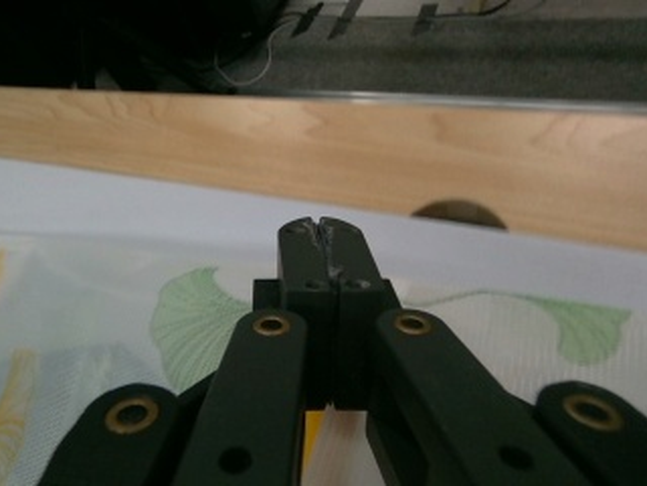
range to the spot at pixel (320,320)	78 mm
camera-nearest of the spot at pixel (532,266) and the spot at pixel (445,339)	the spot at pixel (445,339)
the spot at pixel (480,82) depth (from camera)	1008 mm
the spot at pixel (320,320) ↔ the spot at pixel (377,122) distance	181 mm
the spot at pixel (500,65) camera range	1015 mm
camera-nearest of the spot at pixel (377,122) and the spot at pixel (55,410)	the spot at pixel (55,410)
